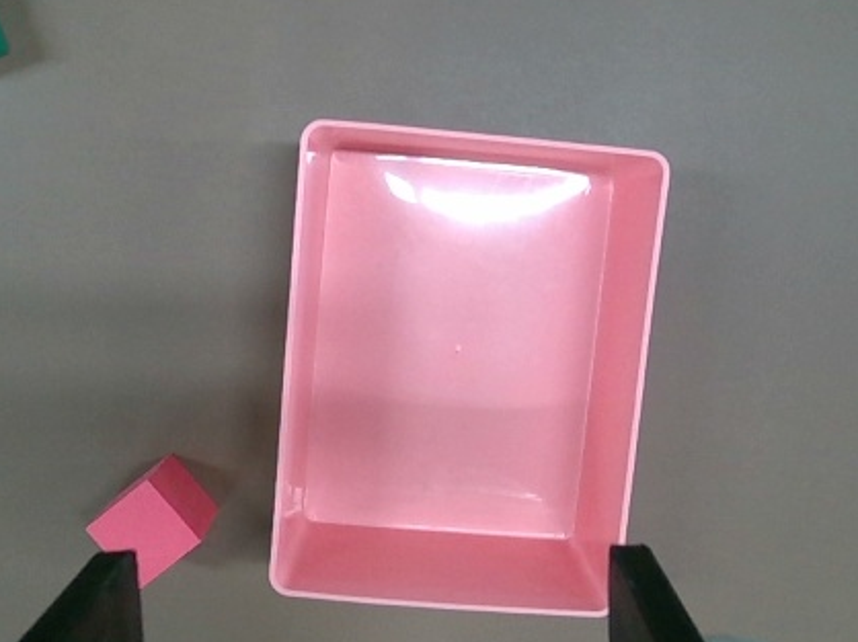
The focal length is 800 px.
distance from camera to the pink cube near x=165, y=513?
56.4 cm
